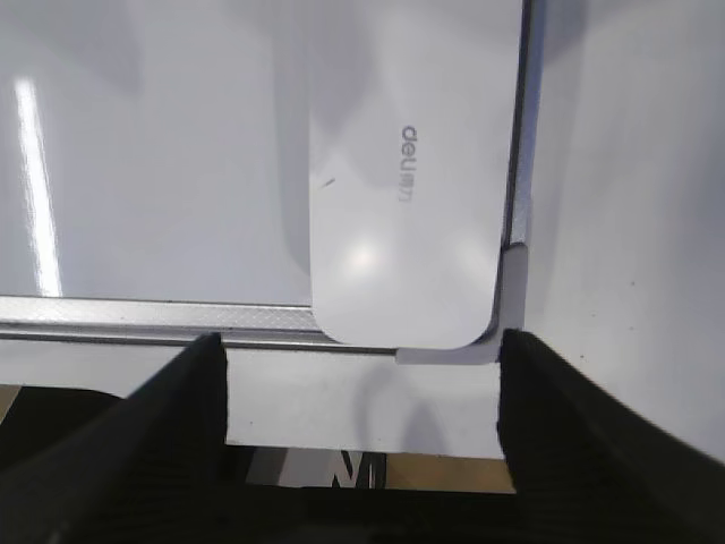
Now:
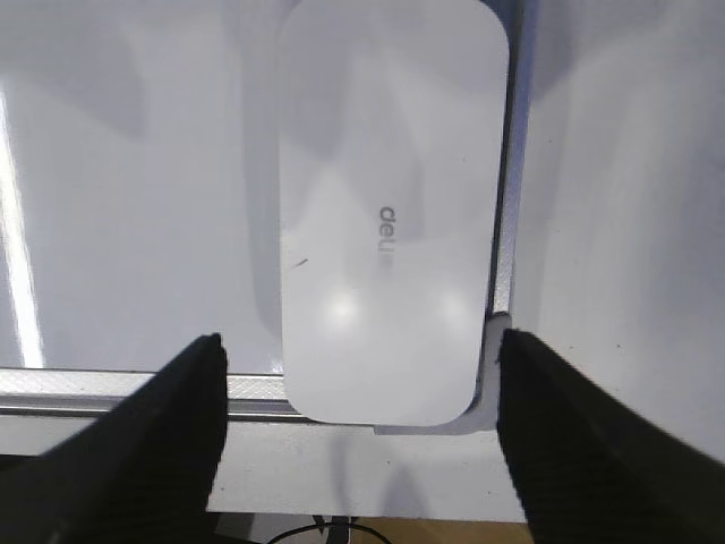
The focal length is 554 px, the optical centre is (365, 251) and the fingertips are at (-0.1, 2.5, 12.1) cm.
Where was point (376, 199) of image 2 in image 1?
[399, 121]
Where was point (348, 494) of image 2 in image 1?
[370, 430]
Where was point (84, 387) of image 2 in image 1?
[122, 315]
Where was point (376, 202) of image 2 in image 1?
[399, 123]
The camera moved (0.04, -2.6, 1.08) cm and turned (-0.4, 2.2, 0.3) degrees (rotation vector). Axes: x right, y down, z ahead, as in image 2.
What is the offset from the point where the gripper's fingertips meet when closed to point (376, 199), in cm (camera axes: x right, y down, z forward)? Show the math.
In image 1: (399, 121)
Lens distortion: small
Corrected for the turn = (399, 121) rotated by (0.4, -2.2, -0.3) degrees = (377, 117)
Disparity in y = 117 - 199 = -82 px
Pixels from centre = 117 - 251 = -134 px
Depth = (focal length * move down - pixels from centre * move ahead) / disparity = (554 * (-2.6) - (-134) * 1.08) / (-82) = (-1440.4 - (-144.72)) / (-82) = -1295.68 / (-82) = 15.8 cm
Right of the camera = (x - centre x) * depth / focal length = (376 - 365) * 15.8 / 554 = 0.3 cm
Down from the camera = (y - centre y) * depth / focal length = (199 - 251) * 15.8 / 554 = -1.5 cm
From the fingertips = (right, down, depth) - fingertips = (0.3, -1.5, 15.8) - (-0.1, 2.5, 12.1) = (0.4, -4.0, 3.7) cm
Between the fingers? no
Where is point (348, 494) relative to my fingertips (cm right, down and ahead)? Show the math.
In image 1: (370, 430)
Lens distortion: small
Corrected for the turn = (370, 430) rotated by (0.4, -2.2, -0.3) degrees = (350, 426)
Disparity in y = 426 - 494 = -68 px
Pixels from centre = 426 - 251 = 175 px
Depth = (focal length * move down - pixels from centre * move ahead) / disparity = (554 * (-2.6) - 175 * 1.08) / (-68) = (-1440.4 - 189) / (-68) = -1629.4 / (-68) = 24.0 cm
Right of the camera = (x - centre x) * depth / focal length = (348 - 365) * 24.0 / 554 = -0.7 cm
Down from the camera = (y - centre y) * depth / focal length = (494 - 251) * 24.0 / 554 = 10.5 cm
From the fingertips = (right, down, depth) - fingertips = (-0.7, 10.5, 24.0) - (-0.1, 2.5, 12.1) = (-0.6, 8.0, 11.9) cm
Between the fingers? no
